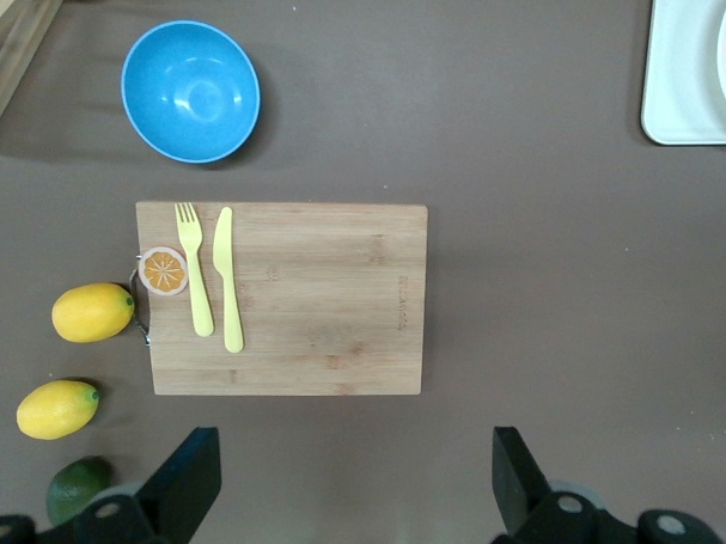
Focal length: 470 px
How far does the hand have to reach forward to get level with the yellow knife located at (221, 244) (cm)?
37.4

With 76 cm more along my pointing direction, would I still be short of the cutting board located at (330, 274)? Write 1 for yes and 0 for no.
0

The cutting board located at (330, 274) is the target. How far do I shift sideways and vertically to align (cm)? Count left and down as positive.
+5.6, -1.4

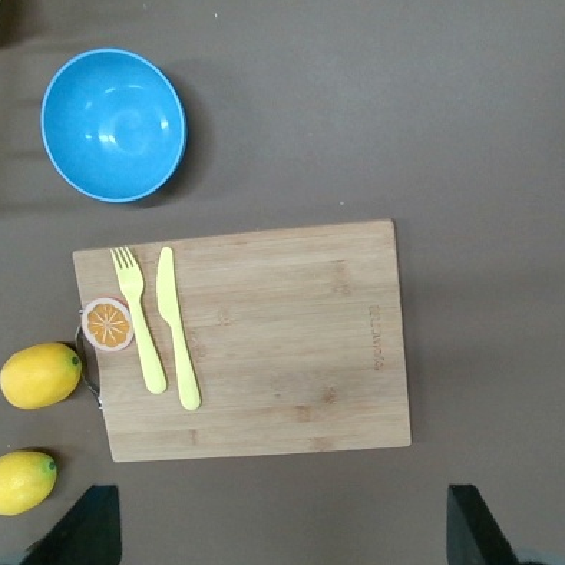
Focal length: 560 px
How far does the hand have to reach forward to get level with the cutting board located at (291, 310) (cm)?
40.5

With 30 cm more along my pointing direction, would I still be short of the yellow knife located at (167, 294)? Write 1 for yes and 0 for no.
1

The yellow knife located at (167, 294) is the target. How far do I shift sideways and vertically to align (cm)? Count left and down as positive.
+14.8, -1.9

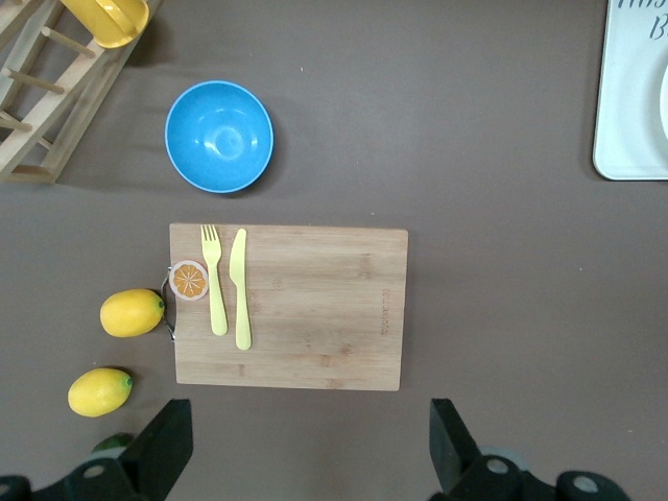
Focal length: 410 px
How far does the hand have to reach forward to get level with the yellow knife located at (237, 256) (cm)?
40.3

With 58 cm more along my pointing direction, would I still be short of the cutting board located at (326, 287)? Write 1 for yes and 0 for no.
0

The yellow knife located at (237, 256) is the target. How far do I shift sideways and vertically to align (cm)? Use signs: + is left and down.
+13.0, -2.5

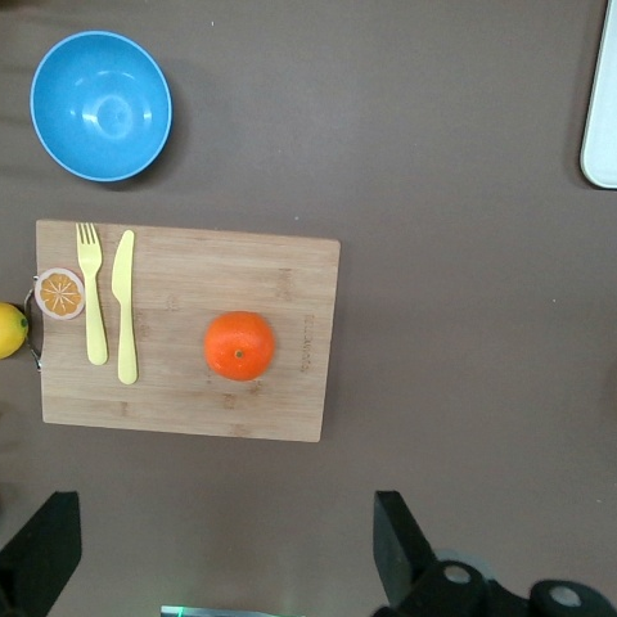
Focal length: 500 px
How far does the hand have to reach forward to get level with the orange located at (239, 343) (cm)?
34.6

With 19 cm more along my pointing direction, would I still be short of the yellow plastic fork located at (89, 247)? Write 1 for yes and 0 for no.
1

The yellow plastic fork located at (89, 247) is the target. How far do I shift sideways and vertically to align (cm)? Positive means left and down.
+17.5, -10.1

